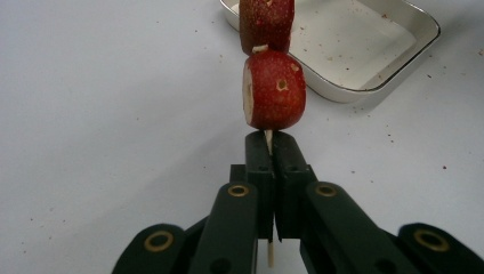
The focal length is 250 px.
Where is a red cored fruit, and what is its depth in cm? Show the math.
Pixel: (274, 82)
Edge pixels: (274, 51), (274, 129)
Apparent size = 129 - 51 = 78 px
Physical size ≈ 2.7 cm
Distance = focal length × physical size / apparent size = 250 × 2.7 / 78 = 8.7 cm
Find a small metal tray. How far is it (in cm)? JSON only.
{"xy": [362, 39], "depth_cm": 21.3}
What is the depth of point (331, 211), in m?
0.061
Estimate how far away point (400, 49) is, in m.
0.211
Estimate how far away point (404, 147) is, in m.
0.157
